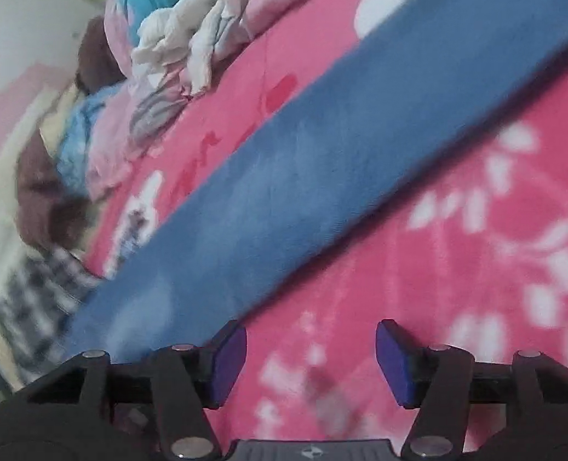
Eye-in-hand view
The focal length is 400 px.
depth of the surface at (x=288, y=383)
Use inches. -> 7.8
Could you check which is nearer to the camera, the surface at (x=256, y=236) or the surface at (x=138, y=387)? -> surface at (x=138, y=387)
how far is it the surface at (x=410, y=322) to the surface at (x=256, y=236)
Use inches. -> 5.4
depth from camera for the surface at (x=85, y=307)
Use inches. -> 22.5
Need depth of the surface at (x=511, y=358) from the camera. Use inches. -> 4.6
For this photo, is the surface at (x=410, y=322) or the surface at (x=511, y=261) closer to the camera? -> surface at (x=511, y=261)
